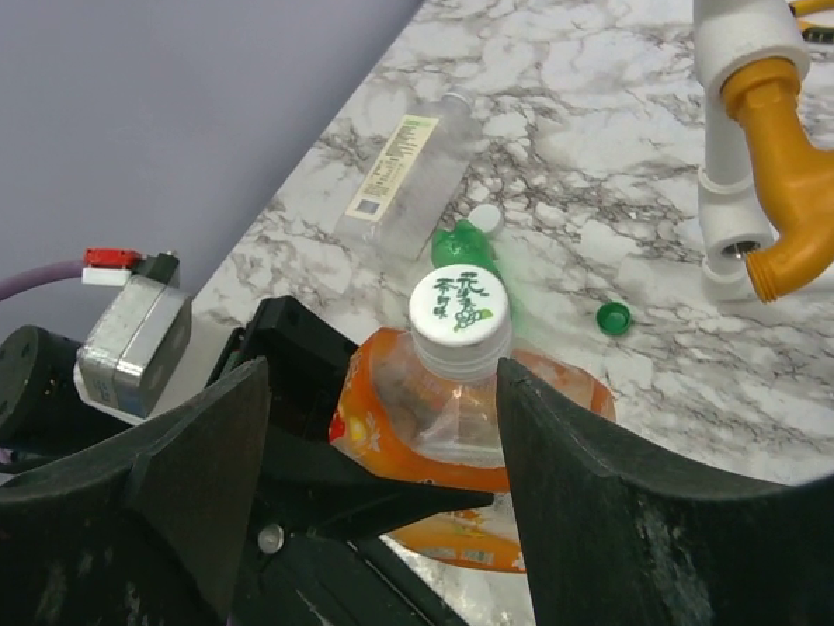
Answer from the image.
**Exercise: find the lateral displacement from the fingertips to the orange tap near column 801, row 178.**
right: 15.2 cm

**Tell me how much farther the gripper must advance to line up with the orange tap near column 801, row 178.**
8.1 cm

